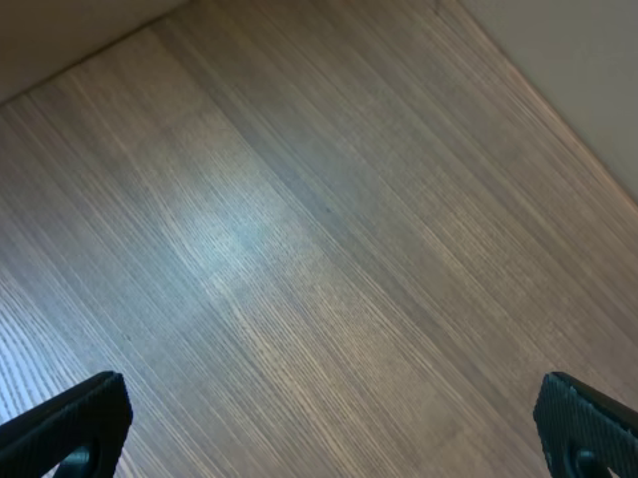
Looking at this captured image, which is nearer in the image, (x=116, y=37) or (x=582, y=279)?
(x=582, y=279)

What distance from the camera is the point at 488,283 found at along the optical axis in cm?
38.9

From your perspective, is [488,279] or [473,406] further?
[488,279]

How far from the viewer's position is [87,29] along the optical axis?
39.3 cm

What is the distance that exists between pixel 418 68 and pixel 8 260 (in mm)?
415

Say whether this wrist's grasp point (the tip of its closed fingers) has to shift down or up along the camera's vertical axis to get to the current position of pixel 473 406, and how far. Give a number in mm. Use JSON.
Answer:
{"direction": "down", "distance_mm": 111}

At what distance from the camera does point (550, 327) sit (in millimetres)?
383

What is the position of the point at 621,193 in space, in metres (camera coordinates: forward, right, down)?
(0.419, 0.306, -0.046)

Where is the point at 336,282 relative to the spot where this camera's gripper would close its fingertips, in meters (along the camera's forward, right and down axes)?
(0.286, 0.013, 0.004)

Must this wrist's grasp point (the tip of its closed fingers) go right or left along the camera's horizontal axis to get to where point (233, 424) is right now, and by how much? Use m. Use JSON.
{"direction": "left", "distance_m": 0.072}

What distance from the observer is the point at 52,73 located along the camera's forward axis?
1.339ft

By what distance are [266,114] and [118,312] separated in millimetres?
220

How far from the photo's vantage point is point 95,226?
1.249ft

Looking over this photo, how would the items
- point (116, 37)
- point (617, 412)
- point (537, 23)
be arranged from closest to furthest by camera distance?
point (617, 412) < point (537, 23) < point (116, 37)

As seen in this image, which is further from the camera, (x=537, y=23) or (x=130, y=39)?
(x=130, y=39)

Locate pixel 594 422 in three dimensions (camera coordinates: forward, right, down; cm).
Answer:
(7.3, 4.9, 3.2)

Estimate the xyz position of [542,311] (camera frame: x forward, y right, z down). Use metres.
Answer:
(0.386, 0.207, 0.067)

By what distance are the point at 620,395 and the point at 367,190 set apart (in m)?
0.294

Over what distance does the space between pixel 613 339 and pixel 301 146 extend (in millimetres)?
342

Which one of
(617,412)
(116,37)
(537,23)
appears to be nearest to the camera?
(617,412)

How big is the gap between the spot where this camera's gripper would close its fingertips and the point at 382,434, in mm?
293

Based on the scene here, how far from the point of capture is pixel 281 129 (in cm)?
41.2

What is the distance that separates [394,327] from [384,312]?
1.5 centimetres

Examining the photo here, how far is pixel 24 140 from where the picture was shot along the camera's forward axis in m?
0.395

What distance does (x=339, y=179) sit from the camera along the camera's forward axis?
0.404m

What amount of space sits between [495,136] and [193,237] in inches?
12.09

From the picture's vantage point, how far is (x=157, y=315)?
367 mm
